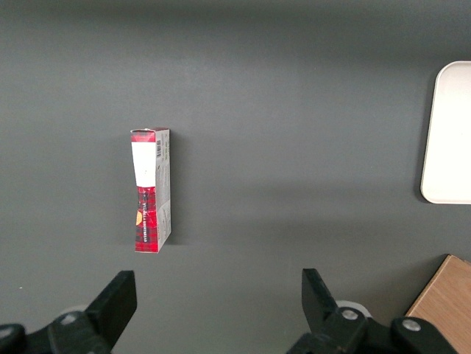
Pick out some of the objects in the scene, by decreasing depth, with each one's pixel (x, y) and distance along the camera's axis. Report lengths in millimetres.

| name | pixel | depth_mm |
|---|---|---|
| brown wooden block | [444, 302] | 541 |
| white tray | [447, 169] | 538 |
| red and white box | [151, 157] | 430 |

